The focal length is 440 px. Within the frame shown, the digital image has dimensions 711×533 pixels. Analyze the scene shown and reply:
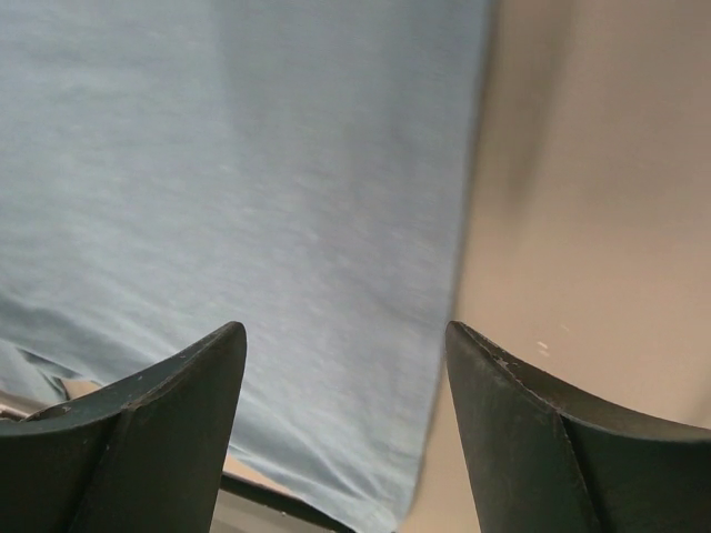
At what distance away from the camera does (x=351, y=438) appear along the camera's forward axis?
31.5 cm

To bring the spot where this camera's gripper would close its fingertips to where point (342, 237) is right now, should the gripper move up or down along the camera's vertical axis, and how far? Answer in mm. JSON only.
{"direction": "up", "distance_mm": 37}

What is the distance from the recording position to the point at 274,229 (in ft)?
0.761

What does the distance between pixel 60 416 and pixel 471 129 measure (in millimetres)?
158

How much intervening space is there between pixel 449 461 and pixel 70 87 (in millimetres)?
316

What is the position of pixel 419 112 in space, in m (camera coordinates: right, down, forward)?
(0.025, -0.063, 0.173)

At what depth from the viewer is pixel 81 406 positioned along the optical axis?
3.03 inches

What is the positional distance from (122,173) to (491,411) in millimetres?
239

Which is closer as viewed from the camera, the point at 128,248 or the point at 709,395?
the point at 709,395

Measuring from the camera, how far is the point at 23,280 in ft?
1.169

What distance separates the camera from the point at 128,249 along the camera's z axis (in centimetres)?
28.6

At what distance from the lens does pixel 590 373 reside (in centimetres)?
21.3

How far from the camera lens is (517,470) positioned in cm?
8.5

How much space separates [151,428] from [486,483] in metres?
0.077

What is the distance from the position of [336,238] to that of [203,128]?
8.4cm

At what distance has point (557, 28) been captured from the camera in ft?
0.468

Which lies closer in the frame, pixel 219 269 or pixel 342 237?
pixel 342 237

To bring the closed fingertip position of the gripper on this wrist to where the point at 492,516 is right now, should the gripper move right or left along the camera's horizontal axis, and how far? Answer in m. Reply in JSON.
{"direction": "right", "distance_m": 0.035}

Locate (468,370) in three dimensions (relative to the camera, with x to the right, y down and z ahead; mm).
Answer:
(31, 28, 119)

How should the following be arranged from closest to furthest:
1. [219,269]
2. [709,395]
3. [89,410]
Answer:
1. [89,410]
2. [709,395]
3. [219,269]

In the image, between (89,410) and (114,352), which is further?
(114,352)

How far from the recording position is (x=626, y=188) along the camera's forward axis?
0.162 meters

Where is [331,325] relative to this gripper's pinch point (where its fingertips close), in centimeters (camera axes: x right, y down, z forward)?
(-1.0, 1.3, 10.8)

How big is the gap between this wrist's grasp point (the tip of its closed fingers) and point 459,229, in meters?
0.078

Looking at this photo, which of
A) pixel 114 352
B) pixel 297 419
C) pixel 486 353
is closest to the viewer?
pixel 486 353

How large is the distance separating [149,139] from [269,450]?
0.866 ft

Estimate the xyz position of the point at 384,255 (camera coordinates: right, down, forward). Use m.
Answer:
(0.015, -0.007, 0.217)
